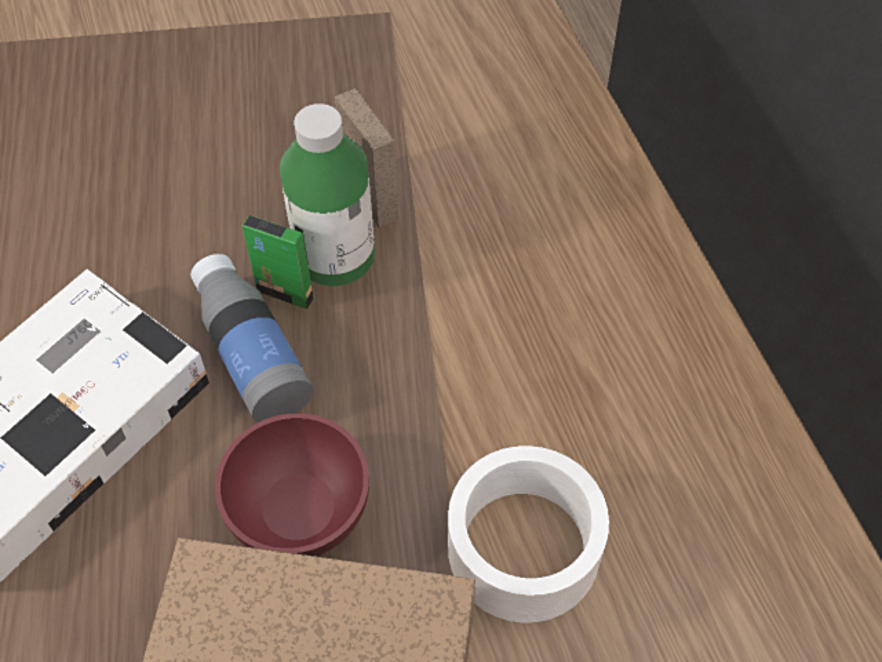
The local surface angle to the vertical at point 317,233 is 0°.
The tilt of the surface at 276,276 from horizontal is 90°.
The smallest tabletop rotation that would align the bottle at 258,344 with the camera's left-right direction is 61°.
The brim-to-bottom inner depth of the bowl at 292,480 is 0.037 metres.
